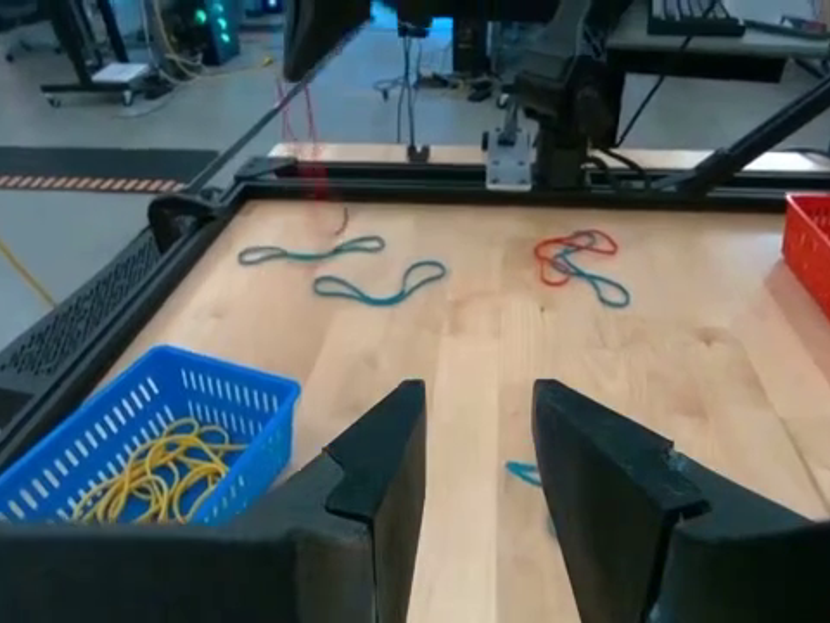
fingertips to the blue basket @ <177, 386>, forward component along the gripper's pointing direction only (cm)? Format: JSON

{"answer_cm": 23}

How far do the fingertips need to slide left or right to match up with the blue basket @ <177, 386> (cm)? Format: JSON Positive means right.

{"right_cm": -18}

